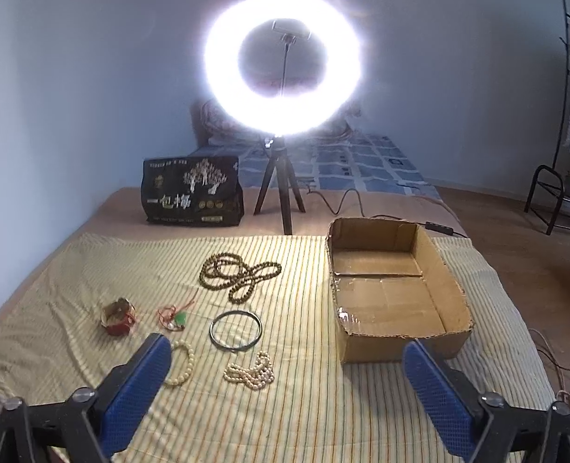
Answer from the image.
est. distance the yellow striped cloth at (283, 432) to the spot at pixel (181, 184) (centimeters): 53.0
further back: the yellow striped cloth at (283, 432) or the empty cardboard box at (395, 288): empty cardboard box
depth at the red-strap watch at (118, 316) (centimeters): 37.5
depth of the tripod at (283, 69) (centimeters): 46.6
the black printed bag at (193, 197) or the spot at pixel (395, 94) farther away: spot at pixel (395, 94)
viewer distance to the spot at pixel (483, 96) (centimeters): 141.6
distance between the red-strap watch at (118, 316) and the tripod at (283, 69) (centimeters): 50.3
